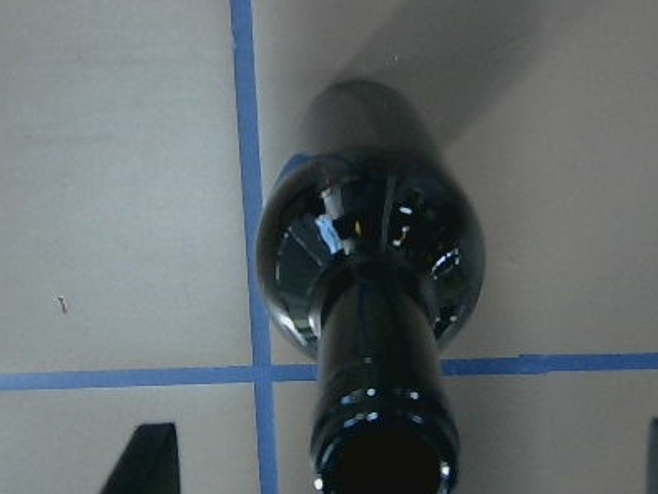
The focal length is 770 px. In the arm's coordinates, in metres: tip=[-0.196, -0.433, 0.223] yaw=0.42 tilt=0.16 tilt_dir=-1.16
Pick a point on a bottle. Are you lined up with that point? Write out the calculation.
Bottle: pixel (368, 243)
Where the gripper would land: (407, 438)
Offset right in the image ≈ -0.007 m
Offset up in the image ≈ 0.018 m
Image right, in the arm's axes = (cos(yaw), sin(yaw)) = (cos(0.42), sin(0.42)) = (0.913, 0.408)
Image up, in the arm's axes = (-sin(yaw), cos(yaw)) = (-0.408, 0.913)
Move = offset right * image right + offset up * image up = -0.007 * (0.913, 0.408) + 0.018 * (-0.408, 0.913) = (-0.014, 0.014) m
Target = tip + move = (-0.196, -0.433) + (-0.014, 0.014) = (-0.210, -0.419) m
Length of the move = sqrt((-0.014)^2 + 0.014^2) = 0.01980 m
Lined up (within 0.02 m)? 0.01980 < 0.02, so yes
